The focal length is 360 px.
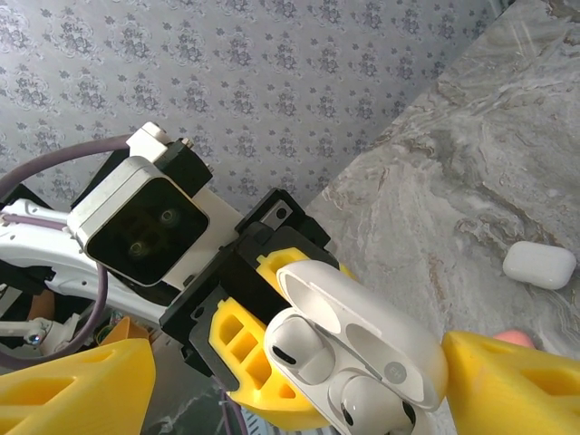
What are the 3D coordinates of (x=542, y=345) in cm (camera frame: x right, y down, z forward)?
(23.5, 12.0, 32.8)

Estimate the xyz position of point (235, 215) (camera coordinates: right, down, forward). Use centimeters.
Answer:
(-3.0, -0.1, 19.1)

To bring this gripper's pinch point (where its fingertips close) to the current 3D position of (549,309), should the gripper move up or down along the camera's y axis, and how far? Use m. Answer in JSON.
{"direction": "down", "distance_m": 0.054}

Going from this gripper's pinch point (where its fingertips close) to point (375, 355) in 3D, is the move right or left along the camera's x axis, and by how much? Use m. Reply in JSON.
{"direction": "right", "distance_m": 0.021}

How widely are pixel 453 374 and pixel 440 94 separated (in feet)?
2.20

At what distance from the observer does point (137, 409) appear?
8.6cm

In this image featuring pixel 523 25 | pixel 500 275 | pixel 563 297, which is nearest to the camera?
pixel 563 297

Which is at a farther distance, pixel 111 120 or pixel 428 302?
pixel 111 120

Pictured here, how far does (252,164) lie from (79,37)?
0.36 m

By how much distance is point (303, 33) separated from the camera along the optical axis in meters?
0.65

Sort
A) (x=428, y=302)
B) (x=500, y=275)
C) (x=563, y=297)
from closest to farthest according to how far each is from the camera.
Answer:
(x=563, y=297)
(x=500, y=275)
(x=428, y=302)

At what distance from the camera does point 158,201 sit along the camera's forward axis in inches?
5.47

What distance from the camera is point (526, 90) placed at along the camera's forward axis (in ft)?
1.71

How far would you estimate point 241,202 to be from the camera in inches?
30.26

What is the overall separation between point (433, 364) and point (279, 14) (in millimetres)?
676

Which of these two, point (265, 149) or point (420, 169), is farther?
point (265, 149)

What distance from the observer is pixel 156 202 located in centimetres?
13.9

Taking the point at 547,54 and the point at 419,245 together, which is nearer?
the point at 419,245

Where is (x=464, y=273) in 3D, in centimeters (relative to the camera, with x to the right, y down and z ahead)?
(20.7, 6.6, 42.1)

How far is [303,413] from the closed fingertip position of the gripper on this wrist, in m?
0.04

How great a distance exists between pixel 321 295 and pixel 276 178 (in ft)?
2.21

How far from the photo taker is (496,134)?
51.1 centimetres

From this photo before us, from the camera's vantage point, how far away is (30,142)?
1.989ft

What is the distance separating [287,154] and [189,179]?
1.985 ft

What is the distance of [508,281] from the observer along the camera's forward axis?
380 millimetres

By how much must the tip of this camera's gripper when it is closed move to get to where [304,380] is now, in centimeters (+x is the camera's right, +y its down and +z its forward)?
(0.3, 1.5, 1.5)

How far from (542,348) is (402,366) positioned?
1.075ft
